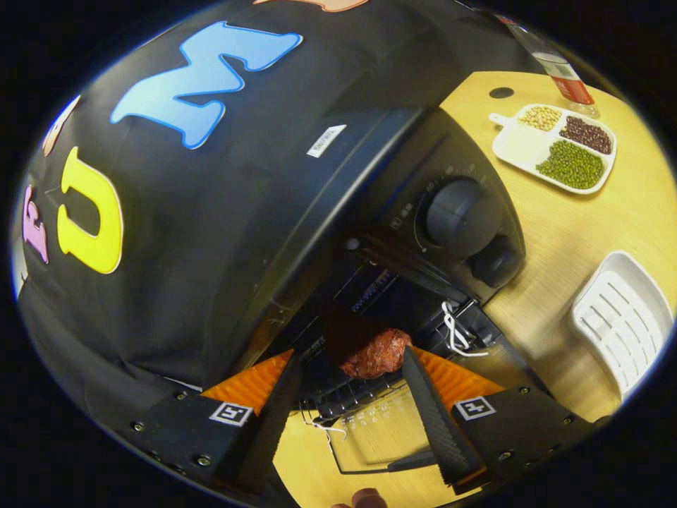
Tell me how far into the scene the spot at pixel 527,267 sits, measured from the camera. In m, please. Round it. 0.16 meters.
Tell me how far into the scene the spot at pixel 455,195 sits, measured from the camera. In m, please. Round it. 0.08 meters.
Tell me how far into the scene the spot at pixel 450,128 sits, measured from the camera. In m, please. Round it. 0.07 meters.
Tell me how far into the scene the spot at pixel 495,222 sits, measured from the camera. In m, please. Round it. 0.08 meters.
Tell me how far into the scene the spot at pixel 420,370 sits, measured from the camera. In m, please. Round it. 0.10 meters.
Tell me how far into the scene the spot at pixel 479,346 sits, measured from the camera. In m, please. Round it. 0.14 meters.
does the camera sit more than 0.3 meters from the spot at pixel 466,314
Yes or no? No.
